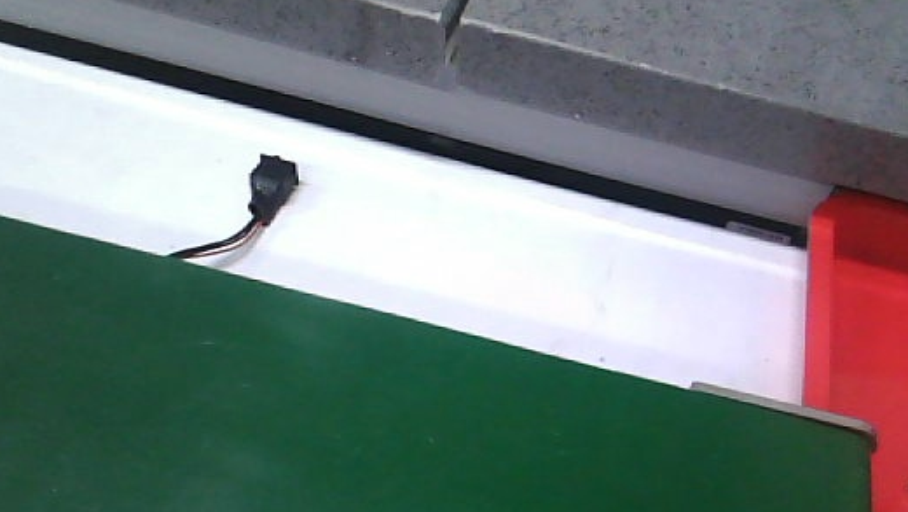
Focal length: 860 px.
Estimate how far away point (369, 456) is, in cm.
31.6
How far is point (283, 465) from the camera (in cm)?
30.9
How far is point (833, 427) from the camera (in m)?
0.350
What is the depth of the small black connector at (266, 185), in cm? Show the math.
Real span ~ 2.2 cm
Edge pixels: (250, 175), (286, 199)
Span in pixels = sqrt((286 - 250)**2 + (199 - 175)**2) = 43 px
Depth = focal length * real span / span in pixels = 860 * 2.2 / 43 = 44.0 cm
